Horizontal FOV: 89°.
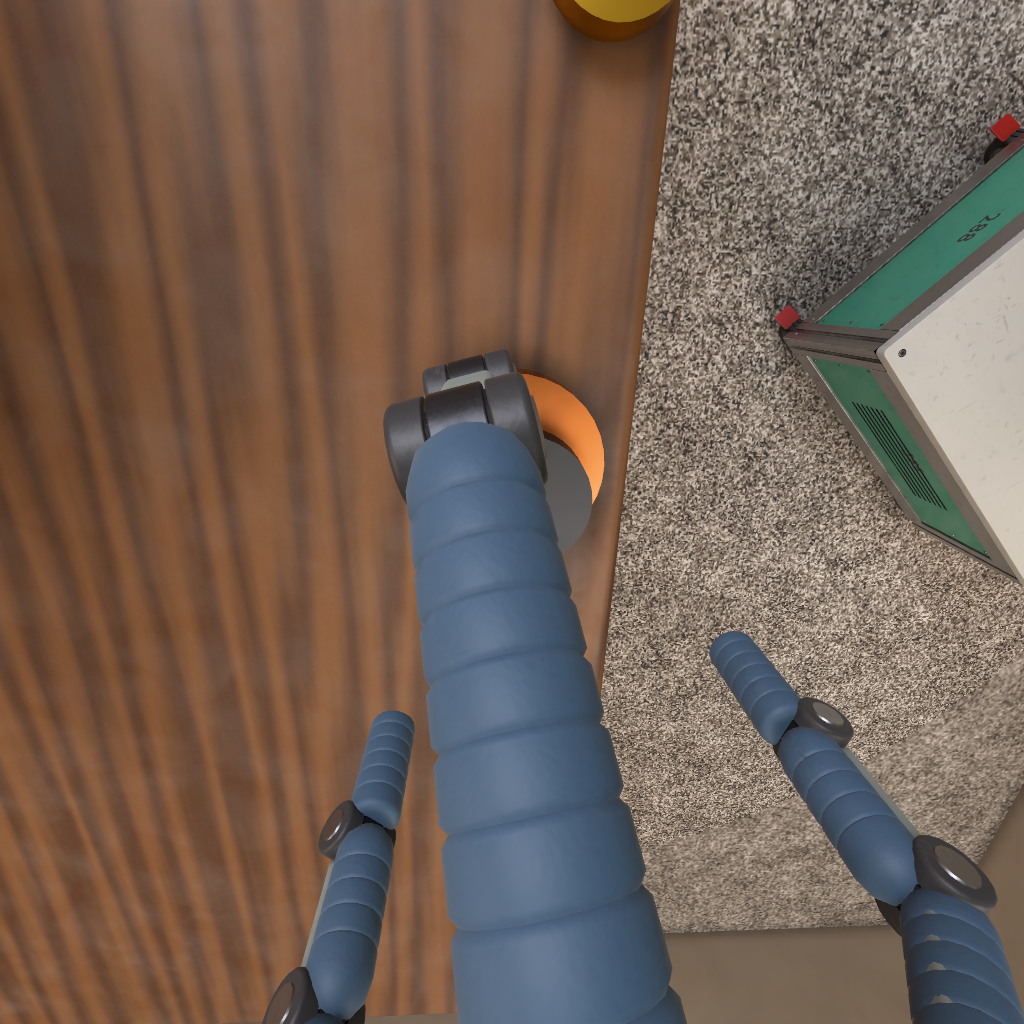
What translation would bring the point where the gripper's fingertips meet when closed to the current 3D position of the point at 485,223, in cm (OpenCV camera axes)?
(-2.3, -18.5, 10.2)

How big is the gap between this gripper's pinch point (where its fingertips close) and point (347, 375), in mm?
200

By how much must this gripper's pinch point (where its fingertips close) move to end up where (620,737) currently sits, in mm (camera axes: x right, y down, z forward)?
(284, 578, 1221)

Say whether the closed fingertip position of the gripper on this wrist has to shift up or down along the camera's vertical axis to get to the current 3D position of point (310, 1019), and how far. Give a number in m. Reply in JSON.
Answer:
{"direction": "down", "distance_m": 0.077}

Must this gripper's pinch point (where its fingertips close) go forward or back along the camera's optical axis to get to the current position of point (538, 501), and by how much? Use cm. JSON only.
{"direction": "back", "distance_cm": 11.9}

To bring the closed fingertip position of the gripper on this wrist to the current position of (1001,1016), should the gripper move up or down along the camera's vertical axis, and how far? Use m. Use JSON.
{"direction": "down", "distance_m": 0.049}

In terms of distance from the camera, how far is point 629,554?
3.862ft

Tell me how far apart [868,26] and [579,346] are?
39.62 inches

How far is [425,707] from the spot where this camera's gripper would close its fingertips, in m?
0.270

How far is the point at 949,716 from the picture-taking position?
141.9cm

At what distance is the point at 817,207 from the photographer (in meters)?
0.921

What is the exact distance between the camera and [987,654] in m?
1.340

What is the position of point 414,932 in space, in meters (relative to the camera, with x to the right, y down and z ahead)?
(-0.097, 0.417, 0.512)

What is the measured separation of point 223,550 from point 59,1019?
0.615 meters

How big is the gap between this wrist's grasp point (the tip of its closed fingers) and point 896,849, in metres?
0.105

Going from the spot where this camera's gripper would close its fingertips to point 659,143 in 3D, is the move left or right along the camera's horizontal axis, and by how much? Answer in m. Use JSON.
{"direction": "right", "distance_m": 0.067}

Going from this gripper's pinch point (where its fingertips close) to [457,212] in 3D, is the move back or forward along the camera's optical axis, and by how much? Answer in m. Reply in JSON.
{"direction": "forward", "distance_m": 0.100}

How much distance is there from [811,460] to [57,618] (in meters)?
1.230

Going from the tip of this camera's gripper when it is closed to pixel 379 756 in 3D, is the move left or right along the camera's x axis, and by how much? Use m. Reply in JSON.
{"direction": "left", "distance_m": 0.051}

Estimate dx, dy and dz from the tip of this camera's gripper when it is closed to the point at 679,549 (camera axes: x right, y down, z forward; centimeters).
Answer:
(37.3, 5.5, 100.5)
